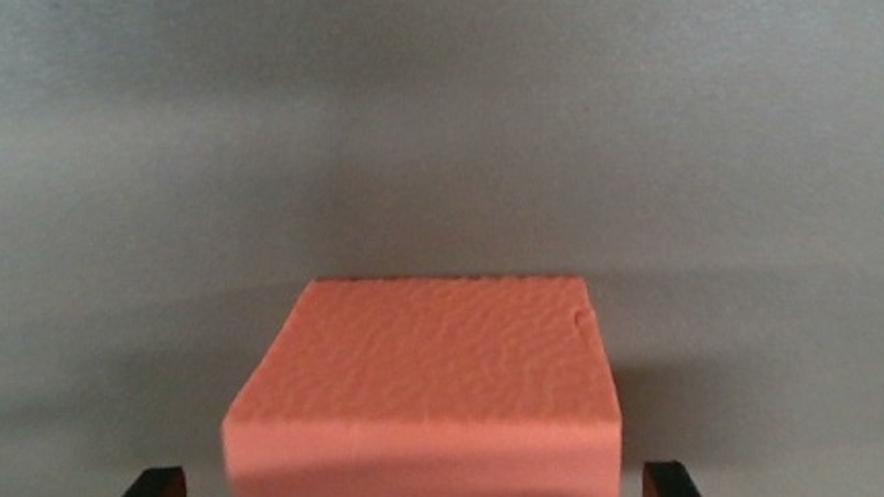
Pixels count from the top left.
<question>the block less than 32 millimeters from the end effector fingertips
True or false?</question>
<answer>False</answer>
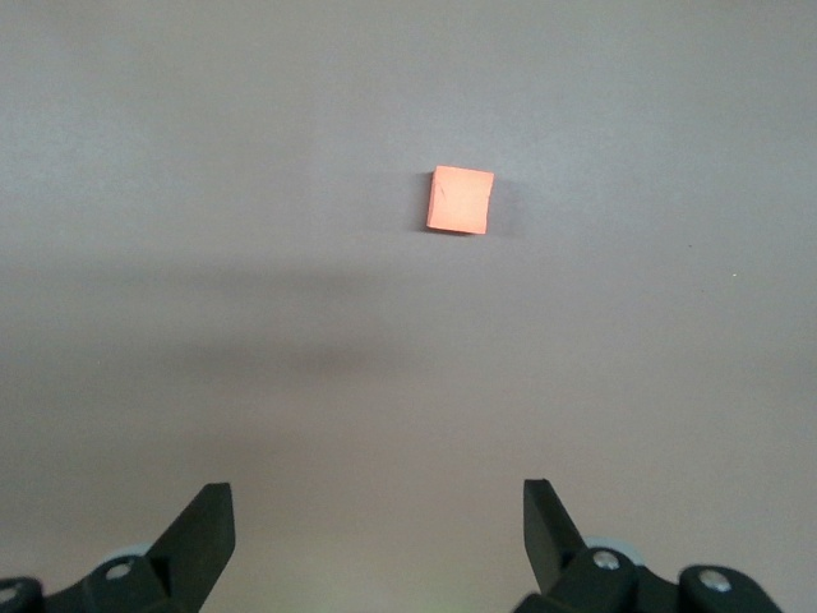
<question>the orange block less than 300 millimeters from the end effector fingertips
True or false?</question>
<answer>False</answer>
